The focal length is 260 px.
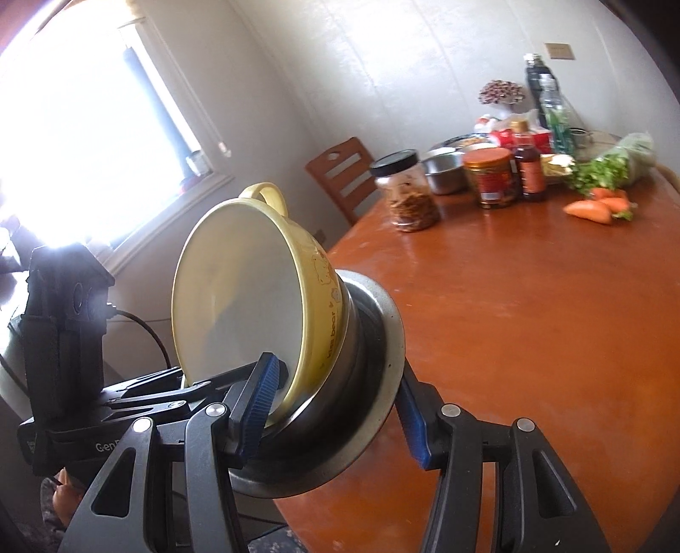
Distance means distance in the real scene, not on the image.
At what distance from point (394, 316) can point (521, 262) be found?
280 millimetres

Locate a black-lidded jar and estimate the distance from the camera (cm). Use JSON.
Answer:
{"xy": [408, 192], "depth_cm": 42.7}

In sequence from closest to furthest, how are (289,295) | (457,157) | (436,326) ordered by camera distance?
(289,295) → (436,326) → (457,157)

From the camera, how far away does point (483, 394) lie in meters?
0.20

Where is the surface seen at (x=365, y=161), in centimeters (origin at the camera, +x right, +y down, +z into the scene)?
(16.3, -69.7, 127.9)

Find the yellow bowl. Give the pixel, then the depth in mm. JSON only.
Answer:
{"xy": [255, 294], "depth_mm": 155}

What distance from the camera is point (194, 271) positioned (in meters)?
0.15

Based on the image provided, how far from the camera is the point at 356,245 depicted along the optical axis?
536 millimetres

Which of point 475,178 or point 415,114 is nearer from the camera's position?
point 475,178

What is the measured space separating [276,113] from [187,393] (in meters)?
1.47

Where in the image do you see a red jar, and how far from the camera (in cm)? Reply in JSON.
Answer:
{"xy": [489, 177], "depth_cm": 37.3}

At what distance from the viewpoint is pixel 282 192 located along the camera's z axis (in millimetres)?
1249

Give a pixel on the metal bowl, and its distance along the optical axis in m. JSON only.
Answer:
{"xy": [374, 340], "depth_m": 0.118}

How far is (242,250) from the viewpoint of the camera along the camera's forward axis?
0.15m

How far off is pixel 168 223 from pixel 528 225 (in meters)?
1.11

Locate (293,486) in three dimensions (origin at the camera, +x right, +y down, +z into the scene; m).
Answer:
(-0.017, 0.079, 0.085)

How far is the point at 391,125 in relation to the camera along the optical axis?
1.11m

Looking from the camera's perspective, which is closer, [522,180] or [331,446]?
[331,446]

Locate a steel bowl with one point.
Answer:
[446, 170]

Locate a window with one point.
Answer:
[85, 128]

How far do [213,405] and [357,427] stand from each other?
0.06m

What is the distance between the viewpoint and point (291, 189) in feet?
4.22

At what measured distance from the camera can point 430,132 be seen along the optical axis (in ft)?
3.36
